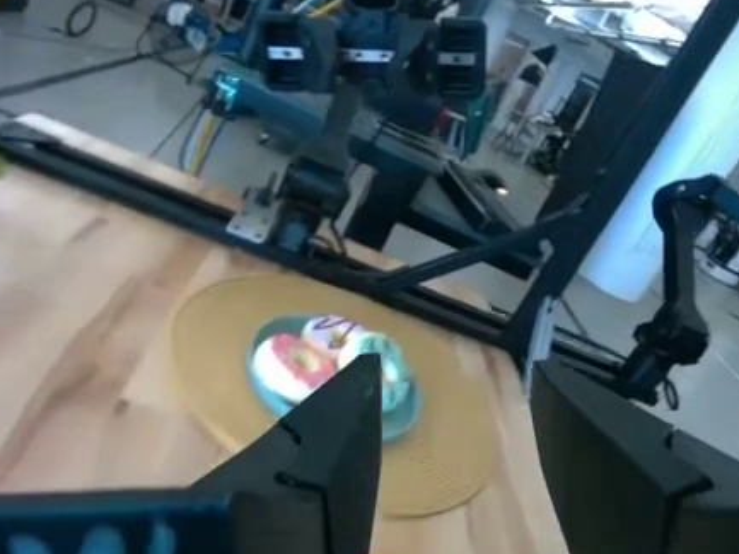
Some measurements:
What's the depth to the spot at pixel (29, 377)? Roughly is fine. Reply in plain English. The distance from the camera to the spot at pixel (29, 377) is 49 centimetres.
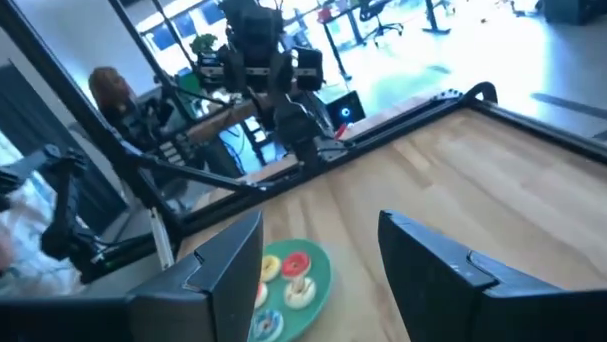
What's the depth to the spot at pixel (404, 265)? Roughly is fine. Reply in plain English. The distance from the camera to the spot at pixel (404, 265) is 9 centimetres.
